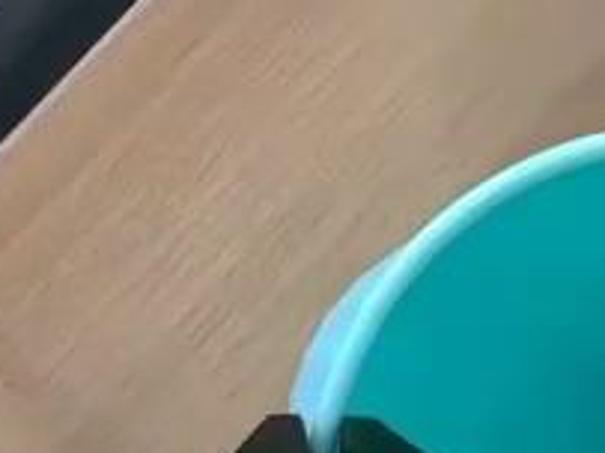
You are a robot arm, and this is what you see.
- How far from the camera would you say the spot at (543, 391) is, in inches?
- 5.6 in or so.
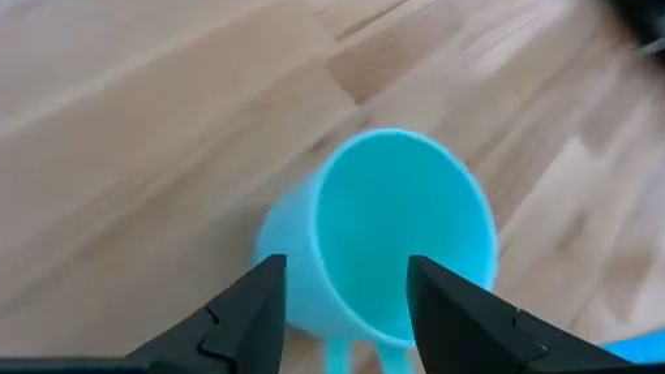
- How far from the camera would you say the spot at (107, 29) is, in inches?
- 9.0 in or so.
